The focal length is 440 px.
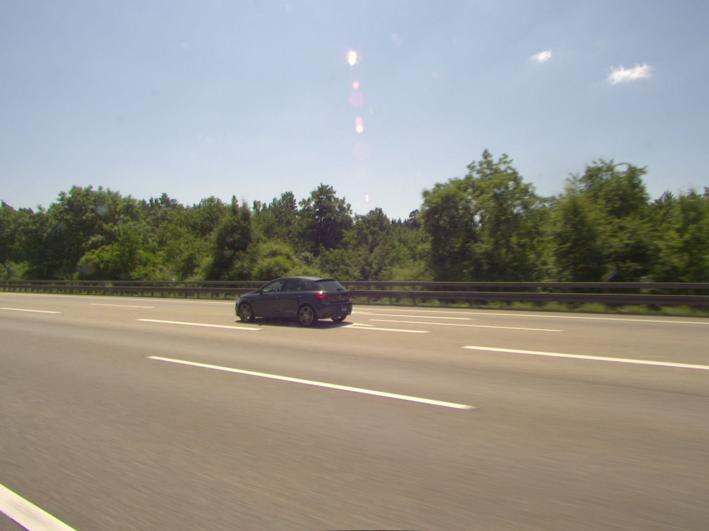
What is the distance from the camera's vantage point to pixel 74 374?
675 centimetres

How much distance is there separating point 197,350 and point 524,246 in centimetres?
2095

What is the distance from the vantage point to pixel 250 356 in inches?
317

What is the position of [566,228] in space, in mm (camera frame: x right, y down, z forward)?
(10453, -1758, 21109)

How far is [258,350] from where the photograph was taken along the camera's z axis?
8.81 metres

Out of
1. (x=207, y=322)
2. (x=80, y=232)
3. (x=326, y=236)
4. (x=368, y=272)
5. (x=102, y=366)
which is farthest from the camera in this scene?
(x=326, y=236)

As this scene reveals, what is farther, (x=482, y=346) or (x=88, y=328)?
(x=88, y=328)

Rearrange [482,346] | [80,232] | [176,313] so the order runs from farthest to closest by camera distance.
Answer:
1. [80,232]
2. [176,313]
3. [482,346]

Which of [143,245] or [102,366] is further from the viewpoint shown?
[143,245]

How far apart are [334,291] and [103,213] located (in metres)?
52.7

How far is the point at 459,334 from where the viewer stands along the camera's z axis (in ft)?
35.4

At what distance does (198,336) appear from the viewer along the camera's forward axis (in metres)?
10.8

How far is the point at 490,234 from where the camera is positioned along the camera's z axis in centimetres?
2384

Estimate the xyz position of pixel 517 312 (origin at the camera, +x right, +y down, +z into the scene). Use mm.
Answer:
(6323, 1765, 16590)

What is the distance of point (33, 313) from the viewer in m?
17.7

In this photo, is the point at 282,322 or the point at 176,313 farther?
the point at 176,313

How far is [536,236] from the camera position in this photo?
25045 mm

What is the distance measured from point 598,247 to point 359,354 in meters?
16.5

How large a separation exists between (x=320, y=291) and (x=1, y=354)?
7111mm

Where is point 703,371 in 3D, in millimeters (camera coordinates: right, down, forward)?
(5402, 1573, 6487)

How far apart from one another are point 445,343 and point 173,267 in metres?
39.2

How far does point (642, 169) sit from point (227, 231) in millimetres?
29698

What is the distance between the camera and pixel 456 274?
2453cm
